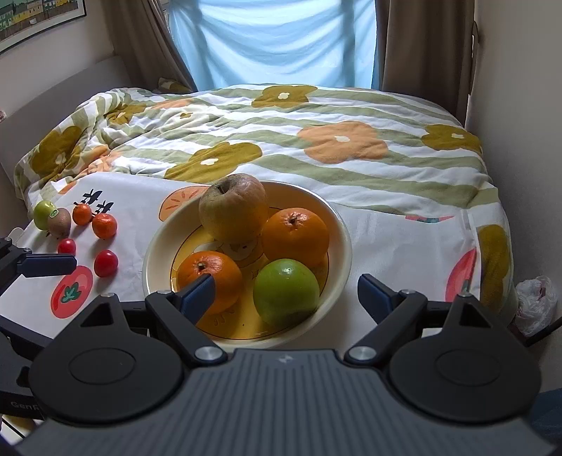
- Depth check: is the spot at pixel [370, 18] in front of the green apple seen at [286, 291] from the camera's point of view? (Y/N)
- N
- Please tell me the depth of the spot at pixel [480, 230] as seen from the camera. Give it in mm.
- Roughly 439 mm from the viewpoint.
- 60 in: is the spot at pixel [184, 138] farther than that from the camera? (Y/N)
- N
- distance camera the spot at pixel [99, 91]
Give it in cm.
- The depth is 118.7 cm.
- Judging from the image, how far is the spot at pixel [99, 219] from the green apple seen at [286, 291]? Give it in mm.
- About 290 mm, straight-line.
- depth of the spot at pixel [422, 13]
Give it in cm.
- 79.6 cm, roughly.
